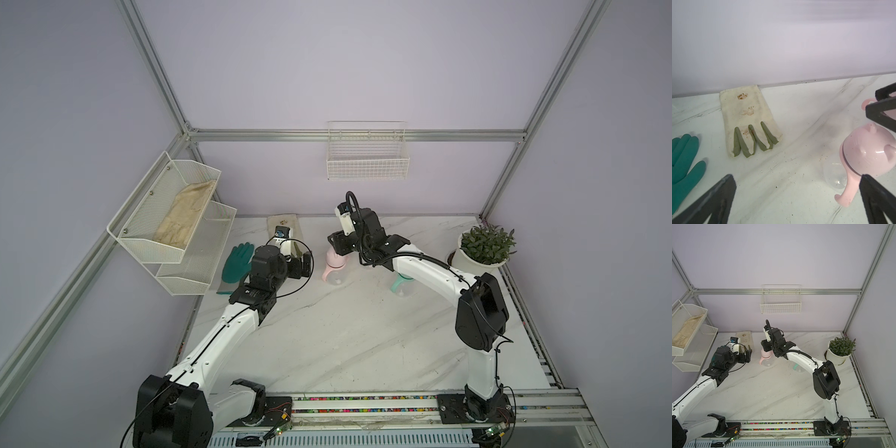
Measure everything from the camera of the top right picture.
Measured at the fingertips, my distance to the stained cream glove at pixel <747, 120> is 32.3 cm.
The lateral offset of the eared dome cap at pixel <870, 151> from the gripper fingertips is 9.1 cm to the right.
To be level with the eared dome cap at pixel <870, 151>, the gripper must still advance 6.0 cm.
